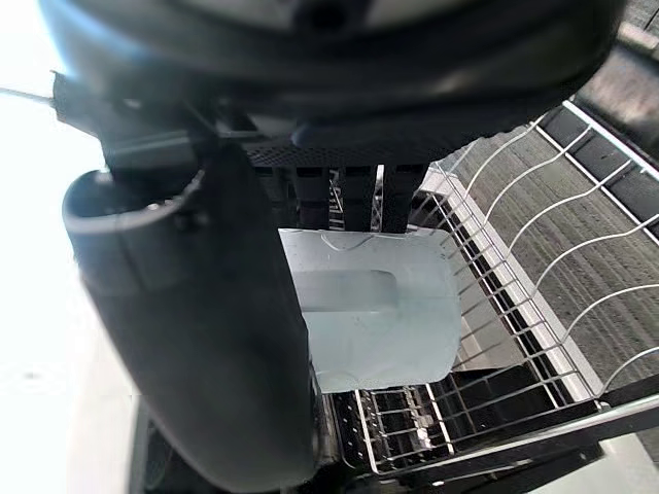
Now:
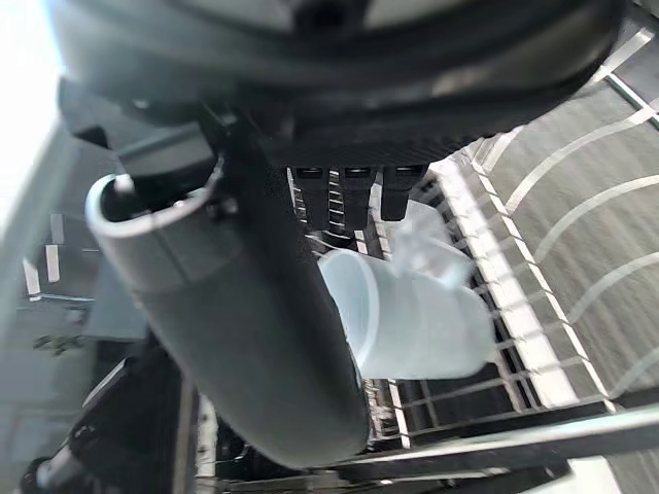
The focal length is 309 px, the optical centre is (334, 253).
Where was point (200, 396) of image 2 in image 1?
hidden
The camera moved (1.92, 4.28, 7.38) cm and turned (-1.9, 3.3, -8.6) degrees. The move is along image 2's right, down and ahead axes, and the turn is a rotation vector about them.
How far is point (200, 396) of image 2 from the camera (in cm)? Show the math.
In image 1: hidden, so can't triangulate
Depth ≈ 23.5 cm
